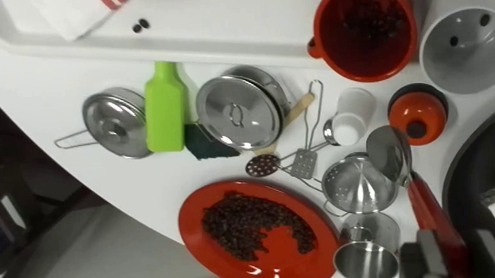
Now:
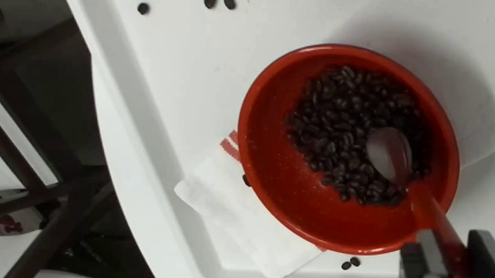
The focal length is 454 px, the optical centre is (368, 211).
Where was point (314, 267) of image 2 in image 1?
[108, 30]
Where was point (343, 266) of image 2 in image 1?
[134, 29]
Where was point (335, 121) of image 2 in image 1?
out of view
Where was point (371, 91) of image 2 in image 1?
out of view
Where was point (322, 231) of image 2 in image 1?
out of view
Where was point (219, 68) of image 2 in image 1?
out of view
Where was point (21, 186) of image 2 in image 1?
out of view
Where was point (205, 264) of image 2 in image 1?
out of view
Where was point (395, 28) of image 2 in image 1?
out of view
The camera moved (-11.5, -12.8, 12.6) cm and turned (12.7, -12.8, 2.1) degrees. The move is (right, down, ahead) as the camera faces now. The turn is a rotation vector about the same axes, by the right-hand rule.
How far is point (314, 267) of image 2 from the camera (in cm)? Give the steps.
Match in image 1: (108, 30)
Lens distortion: small
Corrected for the turn = (108, 30) rotated by (-12.7, 12.8, -2.1) degrees = (236, 156)
Parallax in y = 156 - 267 = -111 px
Pixels from centre = 156 - 211 = -55 px
Depth = (focal length × move down - pixels from centre × move ahead) / parallax = (454 × (-12.8) - (-55) × 12.6) / (-111) = (-5811.2 - (-693)) / (-111) = -5118.2 / (-111) = 46.1 cm
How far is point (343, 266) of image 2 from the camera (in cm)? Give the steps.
Match in image 1: (134, 29)
Lens distortion: small
Corrected for the turn = (134, 29) rotated by (-12.7, 12.8, -2.1) degrees = (256, 154)
Parallax in y = 154 - 266 = -112 px
Pixels from centre = 154 - 211 = -57 px
Depth = (focal length × move down - pixels from centre × move ahead) / parallax = (454 × (-12.8) - (-57) × 12.6) / (-112) = (-5811.2 - (-718.2)) / (-112) = -5093 / (-112) = 45.5 cm
